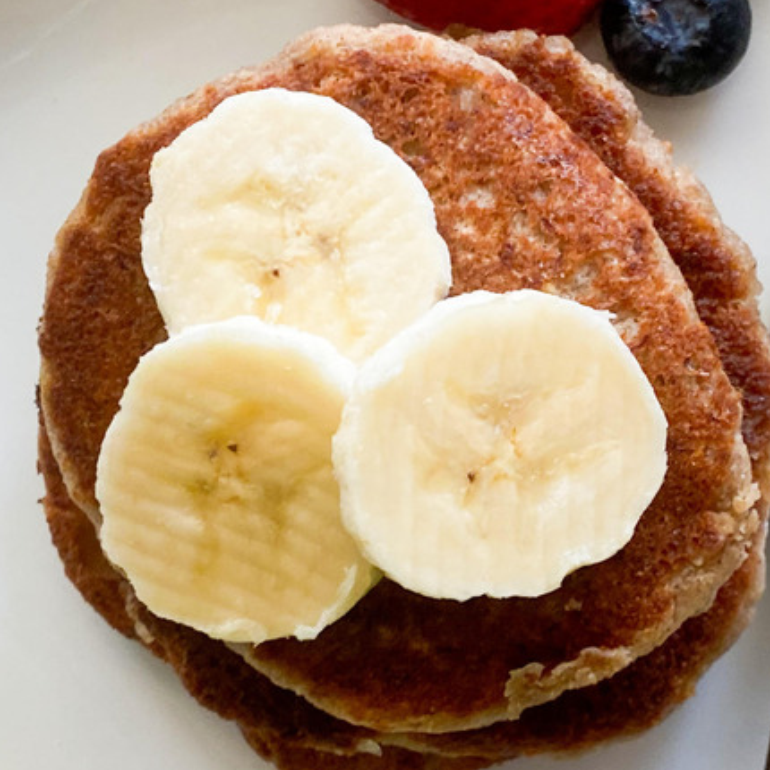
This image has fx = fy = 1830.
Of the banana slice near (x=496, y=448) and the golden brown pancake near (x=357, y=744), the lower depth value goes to the banana slice.
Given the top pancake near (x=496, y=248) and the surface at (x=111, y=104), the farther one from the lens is the surface at (x=111, y=104).
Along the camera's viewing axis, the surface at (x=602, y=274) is 8.1 inches out.
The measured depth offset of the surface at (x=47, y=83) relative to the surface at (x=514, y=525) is 2.2 inches.
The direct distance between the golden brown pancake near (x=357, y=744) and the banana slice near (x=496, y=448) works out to 1.9 inches.
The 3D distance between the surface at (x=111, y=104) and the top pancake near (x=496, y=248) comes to 2.6 inches.
